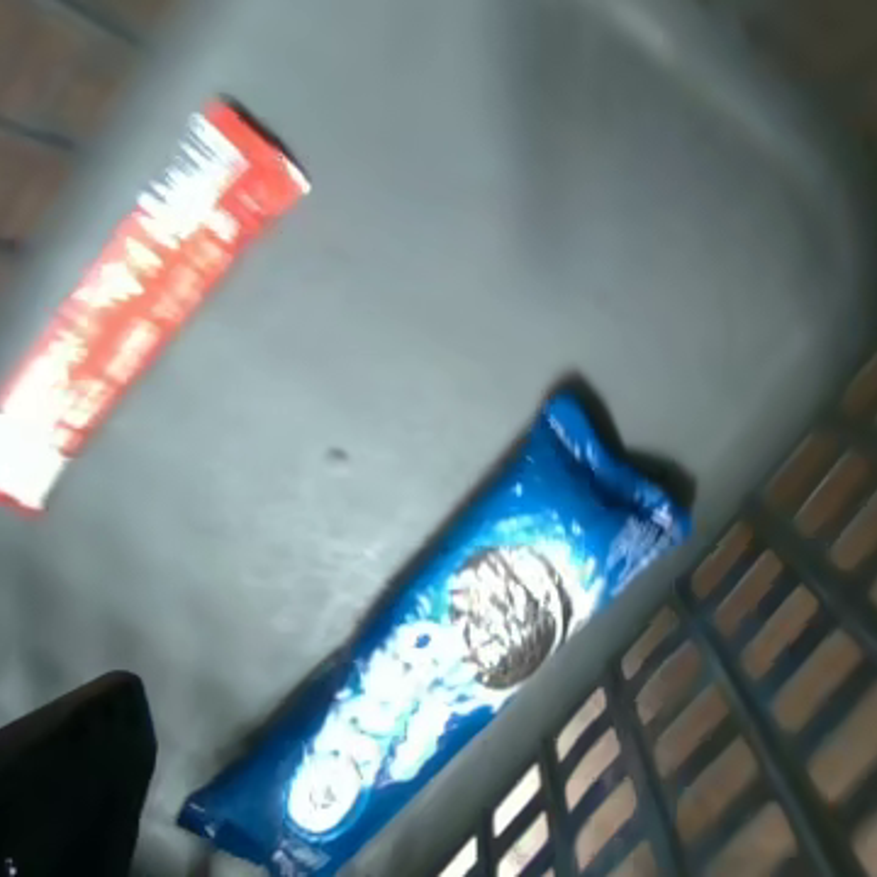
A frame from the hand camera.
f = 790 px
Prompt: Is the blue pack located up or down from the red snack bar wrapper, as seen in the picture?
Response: down

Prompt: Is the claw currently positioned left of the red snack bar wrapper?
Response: No

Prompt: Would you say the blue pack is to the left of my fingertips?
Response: No

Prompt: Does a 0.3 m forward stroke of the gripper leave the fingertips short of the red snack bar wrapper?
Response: No

